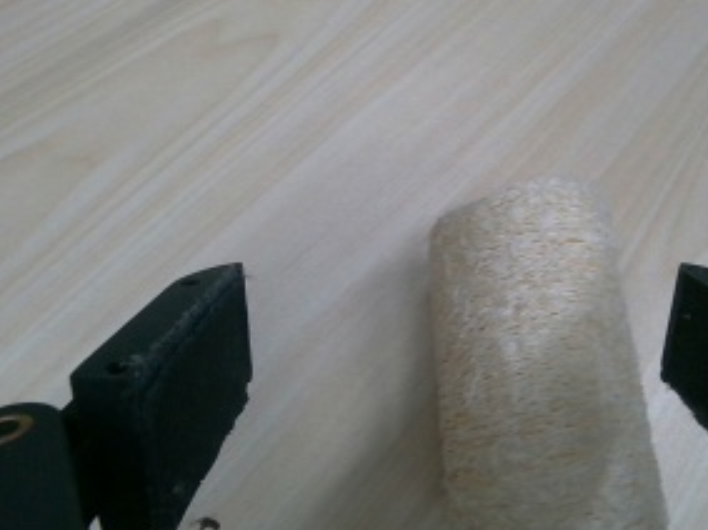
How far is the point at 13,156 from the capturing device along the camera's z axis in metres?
0.189

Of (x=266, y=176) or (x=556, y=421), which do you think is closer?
(x=556, y=421)

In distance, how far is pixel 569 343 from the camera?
0.112 metres

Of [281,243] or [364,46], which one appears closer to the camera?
[281,243]

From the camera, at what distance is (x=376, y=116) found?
7.72 inches

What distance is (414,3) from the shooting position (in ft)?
0.722

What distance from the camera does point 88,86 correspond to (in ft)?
0.660

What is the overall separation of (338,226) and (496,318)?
0.074 meters

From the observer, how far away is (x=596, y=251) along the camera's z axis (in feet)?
0.395

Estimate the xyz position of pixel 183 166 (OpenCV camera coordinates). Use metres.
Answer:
(-0.056, -0.033, 0.187)

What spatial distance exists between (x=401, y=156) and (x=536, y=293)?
0.088m

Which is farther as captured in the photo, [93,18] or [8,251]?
[93,18]

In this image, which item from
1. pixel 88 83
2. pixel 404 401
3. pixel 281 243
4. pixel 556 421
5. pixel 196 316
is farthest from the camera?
pixel 88 83

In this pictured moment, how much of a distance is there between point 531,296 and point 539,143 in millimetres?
95

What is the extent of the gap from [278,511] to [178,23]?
0.178m

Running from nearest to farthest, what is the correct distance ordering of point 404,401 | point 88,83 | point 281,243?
point 404,401
point 281,243
point 88,83

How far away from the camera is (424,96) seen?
0.200 metres

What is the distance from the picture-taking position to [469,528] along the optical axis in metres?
0.114

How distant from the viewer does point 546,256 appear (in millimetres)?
120

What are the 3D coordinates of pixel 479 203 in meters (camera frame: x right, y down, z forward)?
(0.031, -0.015, 0.131)

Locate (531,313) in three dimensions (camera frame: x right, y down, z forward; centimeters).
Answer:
(3.9, 1.1, 11.6)

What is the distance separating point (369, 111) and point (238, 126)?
0.151ft

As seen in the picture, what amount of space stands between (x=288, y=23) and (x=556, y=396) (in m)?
0.174
